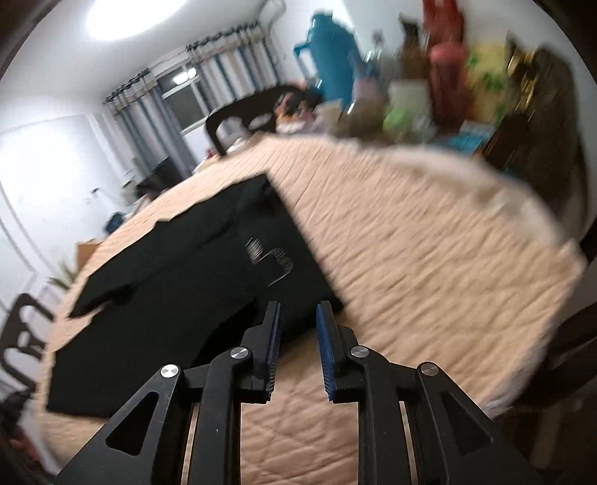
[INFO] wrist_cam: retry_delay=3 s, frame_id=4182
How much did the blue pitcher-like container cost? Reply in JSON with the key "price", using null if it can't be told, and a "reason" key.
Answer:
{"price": null, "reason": "The photo doesn't show what the container cost."}
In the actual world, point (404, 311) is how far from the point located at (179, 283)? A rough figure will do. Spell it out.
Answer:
Twenty-six centimetres.
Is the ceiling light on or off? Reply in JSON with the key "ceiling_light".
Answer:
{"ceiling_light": "on"}
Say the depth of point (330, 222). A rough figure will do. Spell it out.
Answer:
Twenty-seven centimetres.
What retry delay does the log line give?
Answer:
3 s
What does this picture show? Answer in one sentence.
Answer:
A two-fingered gripper reaches over a table with a quilted, peach-colored cover, where a black garment lies near a cluster of bottles and containers, with chairs and a curtained window in the background.
